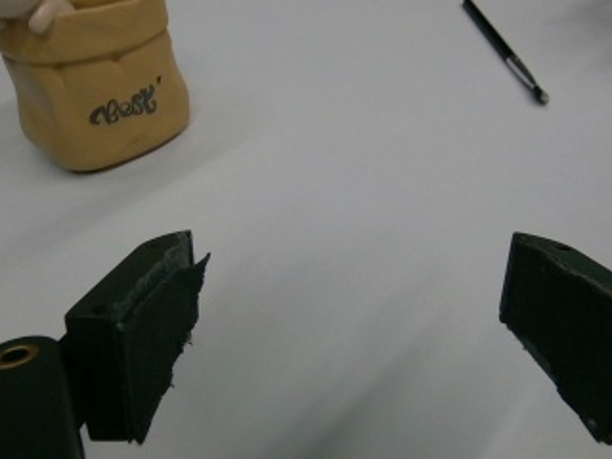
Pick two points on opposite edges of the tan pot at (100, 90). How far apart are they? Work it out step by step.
Actual span ≈ 7.4 cm
Edge pixels: (15, 95), (173, 55)
Span in the image = √((173 − 15)² + (95 − 55)²) = 163 px
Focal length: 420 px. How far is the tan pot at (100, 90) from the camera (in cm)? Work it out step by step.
Depth = focal length × actual span / span in the image = 420 × 7.4 / 163 = 19.1 cm
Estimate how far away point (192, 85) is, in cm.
27.3
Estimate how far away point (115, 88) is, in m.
0.191
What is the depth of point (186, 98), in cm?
23.4
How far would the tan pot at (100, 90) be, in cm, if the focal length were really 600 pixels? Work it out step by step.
Depth = focal length × actual span / span in the image = 600 × 7.4 / 163 = 27.2 cm
